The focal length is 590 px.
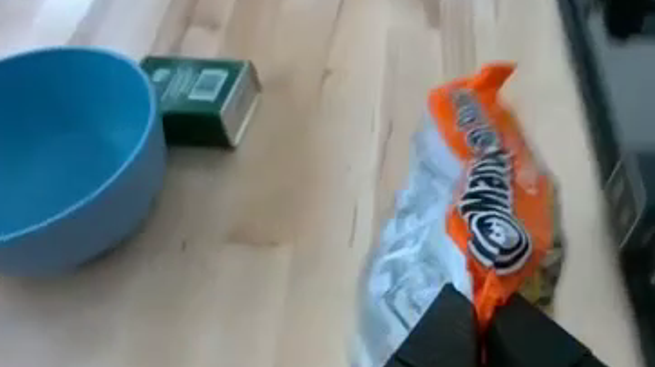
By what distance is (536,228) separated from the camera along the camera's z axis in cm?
9.9

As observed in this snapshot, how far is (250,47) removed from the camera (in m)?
0.486

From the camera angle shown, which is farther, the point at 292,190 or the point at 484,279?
the point at 292,190

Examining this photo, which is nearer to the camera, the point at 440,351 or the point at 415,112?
the point at 440,351

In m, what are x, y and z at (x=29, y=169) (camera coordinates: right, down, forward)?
(-0.190, -0.009, 0.410)

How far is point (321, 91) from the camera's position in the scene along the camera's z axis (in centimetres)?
44.1

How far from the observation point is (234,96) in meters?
0.407

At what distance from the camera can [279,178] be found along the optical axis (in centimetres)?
39.1

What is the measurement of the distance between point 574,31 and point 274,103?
0.784ft

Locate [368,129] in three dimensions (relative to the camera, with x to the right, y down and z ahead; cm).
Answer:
(2.9, -3.7, 40.7)

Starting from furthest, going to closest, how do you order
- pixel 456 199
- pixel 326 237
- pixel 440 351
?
pixel 326 237 > pixel 456 199 > pixel 440 351

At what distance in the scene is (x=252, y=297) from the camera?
13.21 inches

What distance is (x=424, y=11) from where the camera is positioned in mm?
485

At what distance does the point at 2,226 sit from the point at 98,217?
108 millimetres

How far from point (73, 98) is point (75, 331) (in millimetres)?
150

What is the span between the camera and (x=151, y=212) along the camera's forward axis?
0.390 m

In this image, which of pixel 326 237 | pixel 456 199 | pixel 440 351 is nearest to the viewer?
pixel 440 351

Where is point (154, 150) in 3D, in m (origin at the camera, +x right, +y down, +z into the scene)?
(-0.096, -0.018, 0.349)

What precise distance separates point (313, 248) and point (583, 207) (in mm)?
164

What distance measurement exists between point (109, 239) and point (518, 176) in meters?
0.273

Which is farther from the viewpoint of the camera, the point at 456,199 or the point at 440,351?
the point at 456,199

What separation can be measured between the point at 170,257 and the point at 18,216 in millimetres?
103

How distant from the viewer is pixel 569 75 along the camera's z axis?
41.2 centimetres
